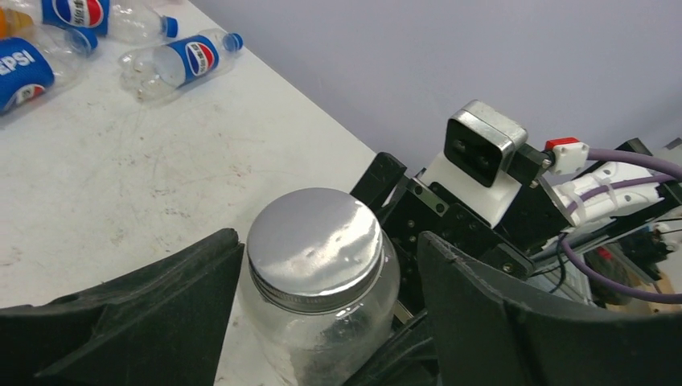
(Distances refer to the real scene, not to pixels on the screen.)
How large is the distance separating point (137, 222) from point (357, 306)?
1.138 feet

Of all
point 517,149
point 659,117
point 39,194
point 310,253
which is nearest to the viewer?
point 310,253

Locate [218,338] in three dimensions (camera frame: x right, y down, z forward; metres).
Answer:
(-0.042, 0.050, 0.121)

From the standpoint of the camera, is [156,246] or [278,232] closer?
[278,232]

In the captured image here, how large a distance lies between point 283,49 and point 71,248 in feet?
1.74

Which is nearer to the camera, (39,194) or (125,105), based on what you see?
(39,194)

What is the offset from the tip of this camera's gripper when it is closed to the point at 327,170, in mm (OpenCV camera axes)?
(-14, -63, 448)

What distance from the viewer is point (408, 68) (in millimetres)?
637

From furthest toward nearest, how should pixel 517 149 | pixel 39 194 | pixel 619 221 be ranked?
pixel 619 221 > pixel 39 194 > pixel 517 149

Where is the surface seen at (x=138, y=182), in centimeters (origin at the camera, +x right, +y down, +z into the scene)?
(-24.0, -1.8, 41.4)

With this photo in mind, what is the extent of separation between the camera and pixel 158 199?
1.363 feet

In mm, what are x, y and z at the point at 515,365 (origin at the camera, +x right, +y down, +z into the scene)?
(33, 31, 64)

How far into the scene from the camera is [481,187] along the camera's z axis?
0.23m

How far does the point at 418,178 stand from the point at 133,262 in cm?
30.7

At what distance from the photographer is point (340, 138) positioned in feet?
2.19

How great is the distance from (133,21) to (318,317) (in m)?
0.58

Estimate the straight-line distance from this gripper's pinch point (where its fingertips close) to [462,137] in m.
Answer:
0.11

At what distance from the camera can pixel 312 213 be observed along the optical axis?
14.0 centimetres

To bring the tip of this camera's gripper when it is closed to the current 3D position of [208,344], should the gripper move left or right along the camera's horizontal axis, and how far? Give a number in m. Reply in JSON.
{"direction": "left", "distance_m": 0.037}

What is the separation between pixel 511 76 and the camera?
1.915 ft

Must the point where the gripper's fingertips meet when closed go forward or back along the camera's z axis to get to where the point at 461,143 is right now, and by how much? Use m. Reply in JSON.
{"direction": "forward", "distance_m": 0.065}

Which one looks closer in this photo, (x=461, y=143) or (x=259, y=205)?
(x=461, y=143)

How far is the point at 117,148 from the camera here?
0.42 m

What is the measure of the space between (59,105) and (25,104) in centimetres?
3.1

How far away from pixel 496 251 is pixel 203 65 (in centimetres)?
49.5

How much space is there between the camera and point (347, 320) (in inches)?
5.25

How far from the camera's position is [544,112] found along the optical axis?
602mm
